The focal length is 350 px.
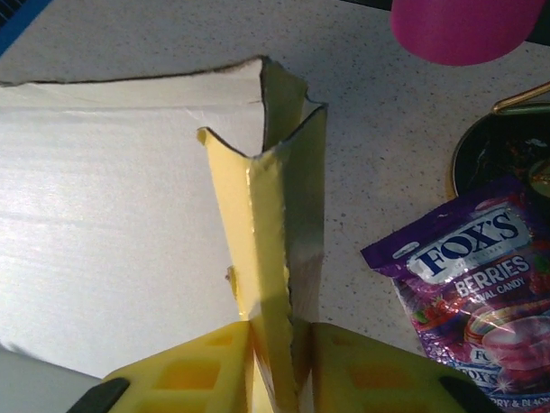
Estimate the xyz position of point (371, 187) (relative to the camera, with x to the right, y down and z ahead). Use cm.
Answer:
(9.2, -1.9, 33.9)

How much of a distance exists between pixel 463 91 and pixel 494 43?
182mm

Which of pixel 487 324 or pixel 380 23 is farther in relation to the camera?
pixel 380 23

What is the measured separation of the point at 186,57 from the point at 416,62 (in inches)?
11.20

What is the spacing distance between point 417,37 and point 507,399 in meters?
0.238

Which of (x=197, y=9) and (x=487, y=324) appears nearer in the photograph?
(x=487, y=324)

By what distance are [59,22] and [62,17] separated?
0.011m

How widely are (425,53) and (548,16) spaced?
9.11 inches

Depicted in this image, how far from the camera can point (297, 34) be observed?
434 mm

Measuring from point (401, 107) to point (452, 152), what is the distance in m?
0.070

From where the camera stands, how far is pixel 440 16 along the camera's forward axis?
0.188 meters

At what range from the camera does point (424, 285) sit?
0.279m

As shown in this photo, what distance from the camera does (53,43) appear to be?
541 mm

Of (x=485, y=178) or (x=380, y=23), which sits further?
(x=380, y=23)

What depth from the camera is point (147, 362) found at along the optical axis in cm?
6.9

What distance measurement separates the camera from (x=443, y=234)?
0.901 feet

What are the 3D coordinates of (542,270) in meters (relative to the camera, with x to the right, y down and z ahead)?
(0.185, 0.044, 0.240)

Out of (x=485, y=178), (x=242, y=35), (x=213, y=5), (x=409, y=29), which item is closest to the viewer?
(x=409, y=29)

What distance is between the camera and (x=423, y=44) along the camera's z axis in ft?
0.675

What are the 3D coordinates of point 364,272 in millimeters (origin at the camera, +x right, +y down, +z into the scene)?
(79, 58, 310)

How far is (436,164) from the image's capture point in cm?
33.2

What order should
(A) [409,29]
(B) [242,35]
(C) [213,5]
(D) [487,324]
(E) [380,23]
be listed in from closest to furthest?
(A) [409,29] → (D) [487,324] → (E) [380,23] → (B) [242,35] → (C) [213,5]

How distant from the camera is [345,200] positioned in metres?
0.339
